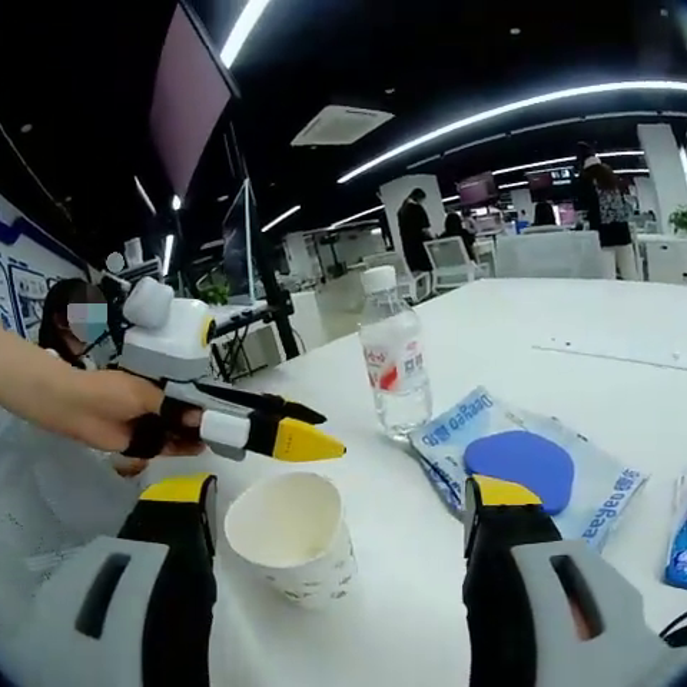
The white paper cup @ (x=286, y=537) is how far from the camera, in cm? 16.1 cm
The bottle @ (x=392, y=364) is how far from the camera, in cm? 27.3 cm
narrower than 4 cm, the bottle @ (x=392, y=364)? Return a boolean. false
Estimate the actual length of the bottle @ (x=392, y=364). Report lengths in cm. 16.6 cm
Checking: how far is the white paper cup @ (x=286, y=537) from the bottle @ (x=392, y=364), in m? 0.174 m
